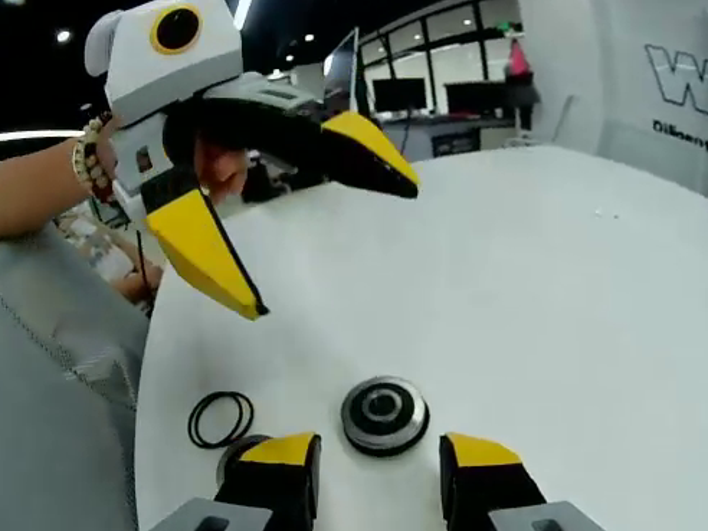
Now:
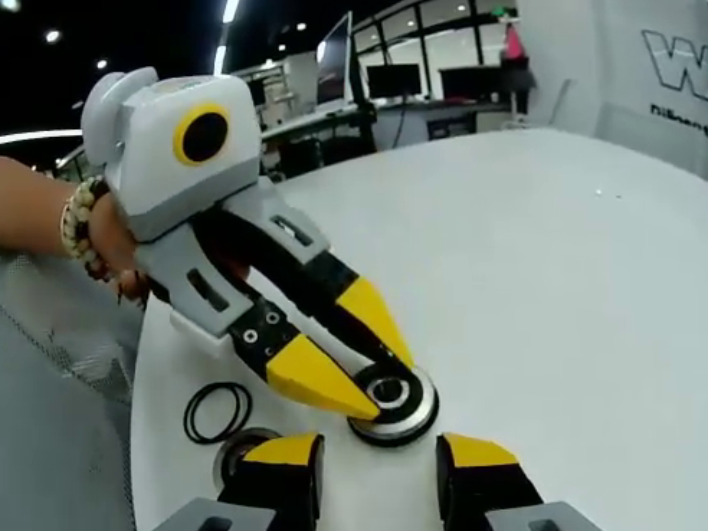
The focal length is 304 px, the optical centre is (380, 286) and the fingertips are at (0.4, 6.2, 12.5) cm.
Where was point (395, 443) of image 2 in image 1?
[388, 453]
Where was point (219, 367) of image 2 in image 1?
[223, 377]
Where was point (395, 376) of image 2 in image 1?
[388, 390]
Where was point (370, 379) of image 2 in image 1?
[365, 392]
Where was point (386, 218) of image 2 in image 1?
[388, 233]
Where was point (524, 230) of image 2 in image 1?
[523, 250]
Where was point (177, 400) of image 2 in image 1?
[182, 407]
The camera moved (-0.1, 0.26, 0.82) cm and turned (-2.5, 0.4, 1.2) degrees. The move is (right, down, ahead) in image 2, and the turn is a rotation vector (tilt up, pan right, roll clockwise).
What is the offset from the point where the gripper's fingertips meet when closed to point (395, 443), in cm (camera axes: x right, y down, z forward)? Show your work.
Same point in image 1: (388, 453)
Lens distortion: too large to triangulate
Depth by eye ≈ 12.1 cm
Right of the camera ≈ 0.6 cm
Down from the camera ≈ 6.9 cm
Offset = (right, down, depth) − fingertips = (0.6, 6.9, 12.1) − (0.4, 6.2, 12.5) = (0.2, 0.7, -0.4) cm
Would closing now pinch that exact spot? yes
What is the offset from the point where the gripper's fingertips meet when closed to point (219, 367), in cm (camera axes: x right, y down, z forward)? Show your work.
Same point in image 1: (223, 377)
Lens distortion: too large to triangulate
Depth by eye ≈ 17.8 cm
Right of the camera ≈ -10.8 cm
Down from the camera ≈ 5.4 cm
Offset = (right, down, depth) − fingertips = (-10.8, 5.4, 17.8) − (0.4, 6.2, 12.5) = (-11.2, -0.8, 5.3) cm
Would closing now pinch that exact spot? no
